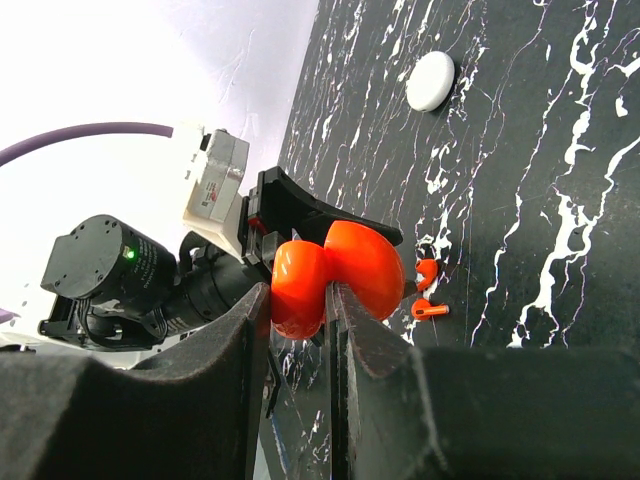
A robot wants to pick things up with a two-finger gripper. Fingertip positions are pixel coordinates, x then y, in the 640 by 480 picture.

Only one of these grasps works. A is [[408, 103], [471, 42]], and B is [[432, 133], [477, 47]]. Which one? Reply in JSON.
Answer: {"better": "A", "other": "misses"}

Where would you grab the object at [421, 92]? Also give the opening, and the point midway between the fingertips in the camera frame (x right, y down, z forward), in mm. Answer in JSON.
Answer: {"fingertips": [[418, 124], [456, 42]], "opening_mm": 71, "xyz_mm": [100, -136, 336]}

